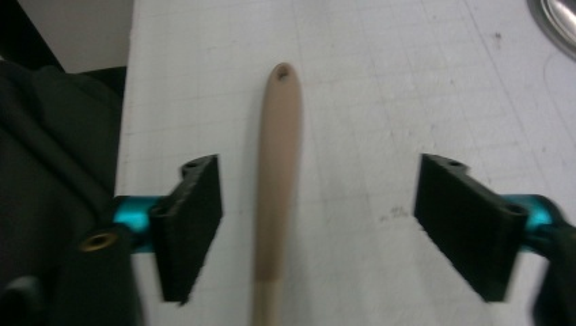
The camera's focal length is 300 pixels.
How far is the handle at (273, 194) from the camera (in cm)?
16.7
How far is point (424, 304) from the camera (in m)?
0.14
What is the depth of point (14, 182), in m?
0.20
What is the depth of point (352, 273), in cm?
15.1
